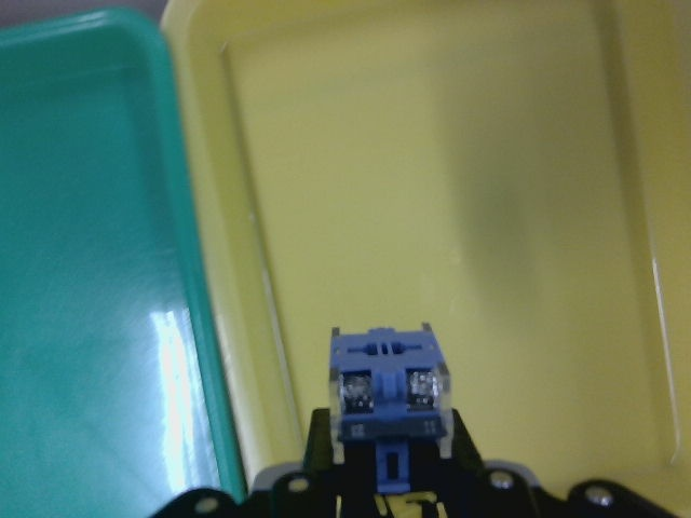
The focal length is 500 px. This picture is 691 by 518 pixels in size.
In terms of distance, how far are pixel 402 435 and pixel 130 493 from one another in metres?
0.252

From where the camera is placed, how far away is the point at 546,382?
0.950 ft

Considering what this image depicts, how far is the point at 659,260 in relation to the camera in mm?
280

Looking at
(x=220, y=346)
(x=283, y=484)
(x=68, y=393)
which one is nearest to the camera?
(x=283, y=484)

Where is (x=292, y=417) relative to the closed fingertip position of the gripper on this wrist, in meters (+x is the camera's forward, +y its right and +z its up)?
(0.123, -0.045, -0.031)

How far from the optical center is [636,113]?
0.896ft

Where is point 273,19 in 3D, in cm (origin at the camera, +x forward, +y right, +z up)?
(27.2, -4.3, 12.9)

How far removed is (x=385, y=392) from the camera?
120 mm

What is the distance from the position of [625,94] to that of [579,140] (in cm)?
3.5

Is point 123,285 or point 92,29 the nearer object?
point 92,29

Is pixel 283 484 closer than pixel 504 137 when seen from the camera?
Yes

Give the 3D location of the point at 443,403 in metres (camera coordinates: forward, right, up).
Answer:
(0.122, 0.022, -0.036)

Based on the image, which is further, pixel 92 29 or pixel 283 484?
pixel 92 29

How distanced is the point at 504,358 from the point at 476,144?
0.406 feet

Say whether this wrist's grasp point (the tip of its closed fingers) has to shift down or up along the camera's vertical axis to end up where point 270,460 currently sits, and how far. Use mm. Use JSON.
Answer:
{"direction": "down", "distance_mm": 39}

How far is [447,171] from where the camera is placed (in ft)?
0.915

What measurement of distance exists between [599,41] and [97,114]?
28.0 cm

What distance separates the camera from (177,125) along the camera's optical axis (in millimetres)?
229

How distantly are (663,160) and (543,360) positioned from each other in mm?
129

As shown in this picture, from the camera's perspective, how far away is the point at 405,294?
285 mm

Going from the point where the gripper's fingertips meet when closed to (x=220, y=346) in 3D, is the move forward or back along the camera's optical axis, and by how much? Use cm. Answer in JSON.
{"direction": "forward", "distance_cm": 7.4}

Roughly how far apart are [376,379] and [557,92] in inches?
8.71

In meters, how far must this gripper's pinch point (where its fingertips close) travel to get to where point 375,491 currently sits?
0.044

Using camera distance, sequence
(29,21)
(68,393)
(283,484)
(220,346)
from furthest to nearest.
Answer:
(68,393), (29,21), (220,346), (283,484)

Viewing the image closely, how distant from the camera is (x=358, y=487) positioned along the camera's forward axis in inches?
4.55

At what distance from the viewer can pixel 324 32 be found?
0.273 m

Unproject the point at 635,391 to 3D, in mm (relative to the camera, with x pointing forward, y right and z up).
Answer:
(288, 164, -79)
